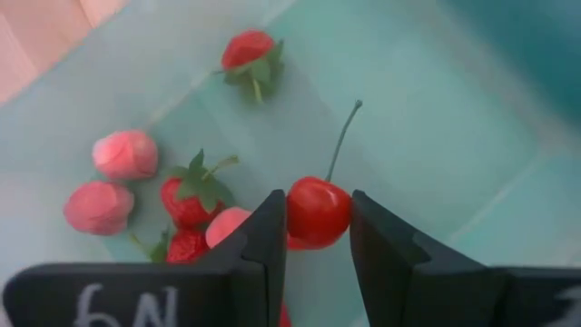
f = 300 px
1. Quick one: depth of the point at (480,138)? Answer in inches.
7in
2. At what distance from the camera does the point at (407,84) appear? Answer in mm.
180mm
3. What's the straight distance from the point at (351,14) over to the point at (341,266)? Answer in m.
0.16m
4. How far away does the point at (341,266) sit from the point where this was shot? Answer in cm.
17cm
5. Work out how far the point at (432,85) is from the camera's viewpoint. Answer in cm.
18cm
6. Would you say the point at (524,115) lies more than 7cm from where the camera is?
yes
